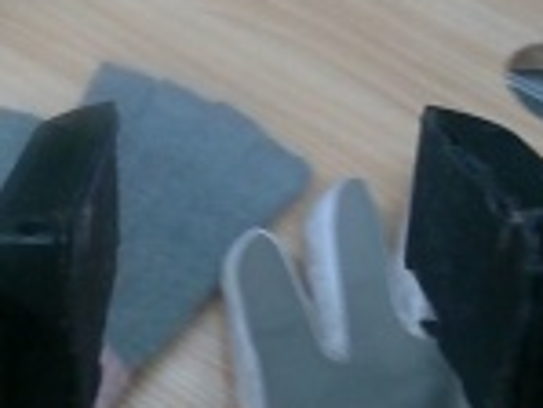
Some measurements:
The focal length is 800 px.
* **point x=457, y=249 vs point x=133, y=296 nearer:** Point x=457, y=249
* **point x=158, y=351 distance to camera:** 26cm
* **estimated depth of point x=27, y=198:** 8cm
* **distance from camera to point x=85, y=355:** 8cm
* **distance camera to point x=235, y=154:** 29cm
